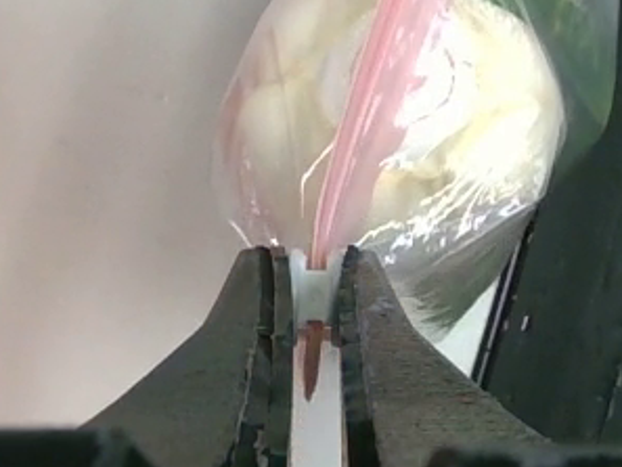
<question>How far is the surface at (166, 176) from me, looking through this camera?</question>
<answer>around 456 mm</answer>
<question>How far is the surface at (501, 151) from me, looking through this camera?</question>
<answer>around 170 mm</answer>
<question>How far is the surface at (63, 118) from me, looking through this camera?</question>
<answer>around 456 mm</answer>
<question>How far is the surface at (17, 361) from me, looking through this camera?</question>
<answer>around 457 mm</answer>
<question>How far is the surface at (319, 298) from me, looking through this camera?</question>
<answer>around 125 mm</answer>
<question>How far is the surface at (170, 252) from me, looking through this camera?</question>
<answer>around 456 mm</answer>
